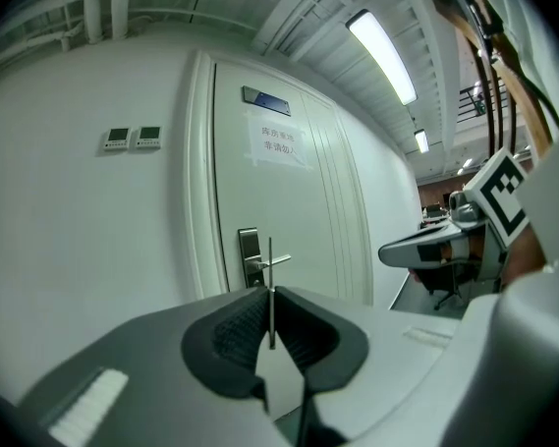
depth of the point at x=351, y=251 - 0.853 m
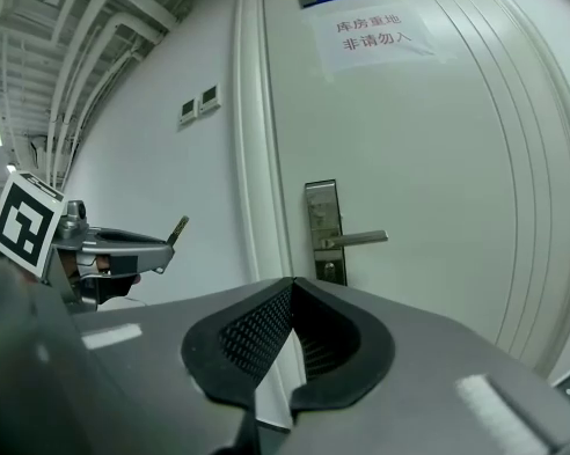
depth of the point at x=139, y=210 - 0.699 m
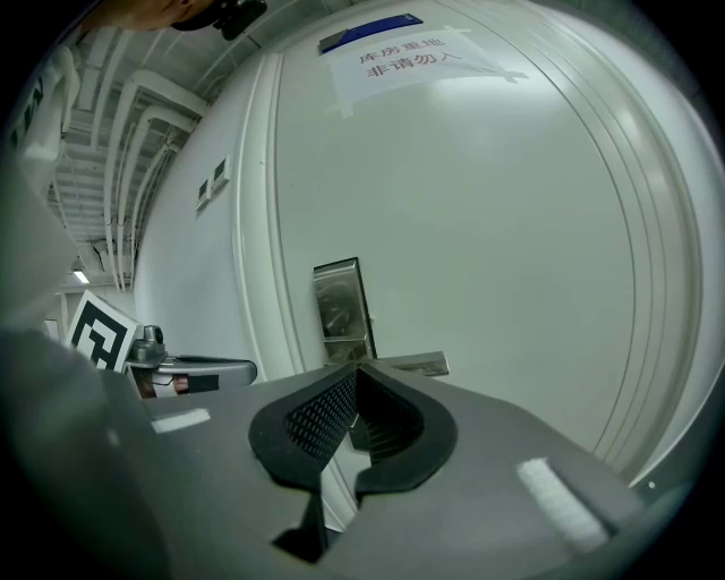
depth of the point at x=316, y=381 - 0.082 m
